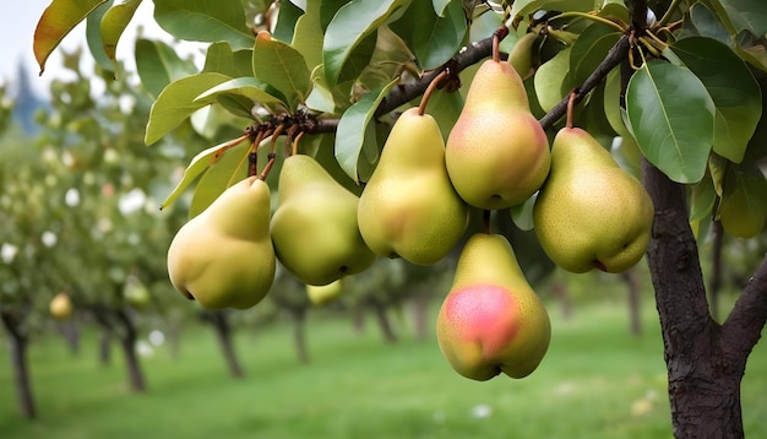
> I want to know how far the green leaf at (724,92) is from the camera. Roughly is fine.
82 cm
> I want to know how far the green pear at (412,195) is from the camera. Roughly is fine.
78 cm
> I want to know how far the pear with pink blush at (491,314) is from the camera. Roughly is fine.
78 cm
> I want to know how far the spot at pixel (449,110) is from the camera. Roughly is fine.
93 cm
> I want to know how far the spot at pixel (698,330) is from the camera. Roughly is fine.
97 cm
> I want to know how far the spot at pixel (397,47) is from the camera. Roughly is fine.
90 cm
